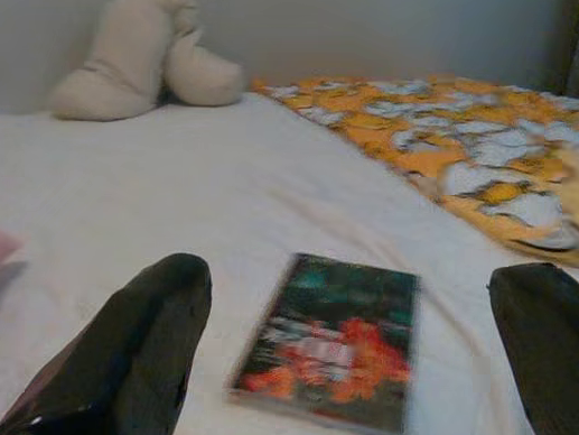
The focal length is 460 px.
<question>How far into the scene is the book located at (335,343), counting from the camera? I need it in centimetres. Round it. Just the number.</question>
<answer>40</answer>
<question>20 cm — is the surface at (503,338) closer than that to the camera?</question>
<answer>yes</answer>
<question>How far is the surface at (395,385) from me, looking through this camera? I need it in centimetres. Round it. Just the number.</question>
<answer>36</answer>
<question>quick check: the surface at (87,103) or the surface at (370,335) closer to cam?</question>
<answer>surface at (370,335)</answer>
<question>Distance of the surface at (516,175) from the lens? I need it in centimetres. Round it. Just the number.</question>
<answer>73</answer>
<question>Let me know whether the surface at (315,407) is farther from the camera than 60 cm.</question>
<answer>no</answer>
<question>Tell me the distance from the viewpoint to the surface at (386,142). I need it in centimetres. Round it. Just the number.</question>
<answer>89</answer>
